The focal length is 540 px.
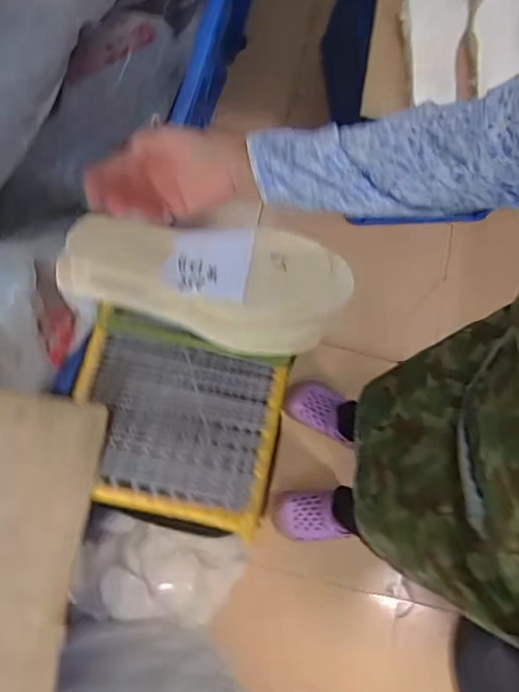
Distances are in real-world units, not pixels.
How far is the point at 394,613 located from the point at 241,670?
33.6cm

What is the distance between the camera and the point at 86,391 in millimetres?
641

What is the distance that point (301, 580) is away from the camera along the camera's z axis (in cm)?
120.9

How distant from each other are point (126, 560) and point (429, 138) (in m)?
0.852

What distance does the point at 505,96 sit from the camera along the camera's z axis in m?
0.350

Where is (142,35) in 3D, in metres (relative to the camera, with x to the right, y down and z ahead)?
(-0.177, -0.473, 0.763)

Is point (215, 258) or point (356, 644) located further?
point (356, 644)

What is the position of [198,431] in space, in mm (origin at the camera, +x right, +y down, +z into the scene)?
(-71, 95, 652)

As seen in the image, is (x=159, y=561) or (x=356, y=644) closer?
(x=159, y=561)

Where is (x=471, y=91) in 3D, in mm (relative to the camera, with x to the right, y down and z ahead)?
(327, -394, 785)

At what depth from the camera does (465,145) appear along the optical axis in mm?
407

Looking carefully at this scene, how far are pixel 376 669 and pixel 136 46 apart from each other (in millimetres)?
1232

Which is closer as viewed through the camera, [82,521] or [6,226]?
[82,521]

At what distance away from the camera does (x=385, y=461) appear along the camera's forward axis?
0.774 meters

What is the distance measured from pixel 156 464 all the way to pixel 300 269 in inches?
10.91

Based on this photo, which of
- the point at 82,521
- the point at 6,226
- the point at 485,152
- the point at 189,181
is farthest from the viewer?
the point at 6,226

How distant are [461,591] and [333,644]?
717 mm

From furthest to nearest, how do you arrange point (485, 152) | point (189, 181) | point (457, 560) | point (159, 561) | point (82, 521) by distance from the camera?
point (159, 561)
point (82, 521)
point (457, 560)
point (189, 181)
point (485, 152)

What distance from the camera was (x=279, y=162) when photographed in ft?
1.515

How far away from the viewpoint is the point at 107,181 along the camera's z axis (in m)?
0.462

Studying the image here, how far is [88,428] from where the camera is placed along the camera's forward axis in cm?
61.5

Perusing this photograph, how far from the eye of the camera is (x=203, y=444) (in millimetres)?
648

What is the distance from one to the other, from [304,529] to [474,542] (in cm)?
69.6
